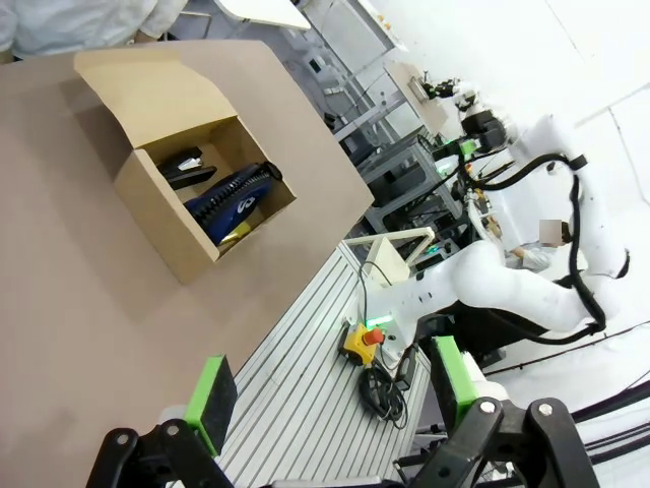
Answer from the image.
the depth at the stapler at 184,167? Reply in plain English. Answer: In this image, the depth of the stapler at 184,167 is roughly 54.6 centimetres.
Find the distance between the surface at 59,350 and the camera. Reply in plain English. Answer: The surface at 59,350 has a depth from the camera of 31.8 centimetres.
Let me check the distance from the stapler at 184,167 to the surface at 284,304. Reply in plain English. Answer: Going straight from the stapler at 184,167 to the surface at 284,304 covers 28.5 centimetres.
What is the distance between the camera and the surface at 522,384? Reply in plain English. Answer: From the viewpoint of this photo, the surface at 522,384 is 255.4 centimetres away.
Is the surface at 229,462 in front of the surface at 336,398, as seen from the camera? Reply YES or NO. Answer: YES
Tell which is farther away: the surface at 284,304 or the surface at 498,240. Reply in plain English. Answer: Out of the surface at 284,304 and the surface at 498,240, the one further from the camera is the surface at 498,240.
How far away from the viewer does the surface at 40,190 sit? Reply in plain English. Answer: The picture puts the surface at 40,190 at a depth of 35.9 centimetres.
